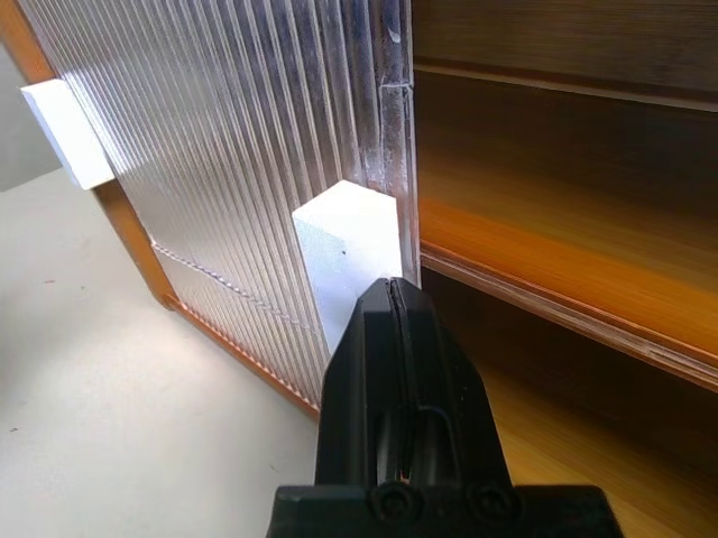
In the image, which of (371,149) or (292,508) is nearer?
(292,508)

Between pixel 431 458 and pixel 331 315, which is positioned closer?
pixel 431 458

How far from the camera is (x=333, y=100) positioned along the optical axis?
0.113 metres

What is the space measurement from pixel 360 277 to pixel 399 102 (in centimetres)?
4.3

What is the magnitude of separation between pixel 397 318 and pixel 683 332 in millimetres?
154

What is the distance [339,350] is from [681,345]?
16.6 cm

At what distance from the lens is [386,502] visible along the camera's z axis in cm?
6.0

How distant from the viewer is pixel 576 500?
0.060m

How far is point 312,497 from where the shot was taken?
0.197 ft

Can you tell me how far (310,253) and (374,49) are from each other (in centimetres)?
5.2

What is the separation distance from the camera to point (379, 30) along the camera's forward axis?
102 mm

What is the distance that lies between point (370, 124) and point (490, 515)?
0.085 metres

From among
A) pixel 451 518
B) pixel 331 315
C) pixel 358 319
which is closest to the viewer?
pixel 451 518

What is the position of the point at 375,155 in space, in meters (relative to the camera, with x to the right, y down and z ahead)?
(0.005, -0.028, 0.109)

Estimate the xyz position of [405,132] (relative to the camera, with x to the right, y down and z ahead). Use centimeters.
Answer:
(1.2, -3.1, 10.2)

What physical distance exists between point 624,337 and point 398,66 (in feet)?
0.532

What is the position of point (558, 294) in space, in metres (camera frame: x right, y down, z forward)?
(0.102, 0.013, 0.218)

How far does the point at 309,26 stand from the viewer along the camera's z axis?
108 millimetres

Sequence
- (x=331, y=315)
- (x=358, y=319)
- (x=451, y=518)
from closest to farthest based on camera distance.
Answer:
(x=451, y=518)
(x=358, y=319)
(x=331, y=315)

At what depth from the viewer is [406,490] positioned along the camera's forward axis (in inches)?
2.38

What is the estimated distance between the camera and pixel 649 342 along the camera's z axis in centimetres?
18.6

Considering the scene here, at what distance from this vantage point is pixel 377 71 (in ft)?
0.331

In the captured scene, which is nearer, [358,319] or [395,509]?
[395,509]
